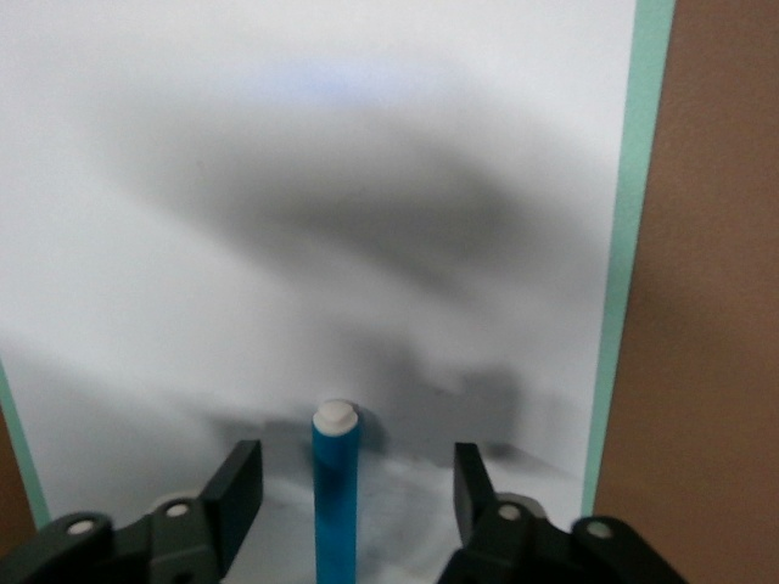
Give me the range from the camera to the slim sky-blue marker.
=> In this image, the depth of the slim sky-blue marker is roughly 6 inches.
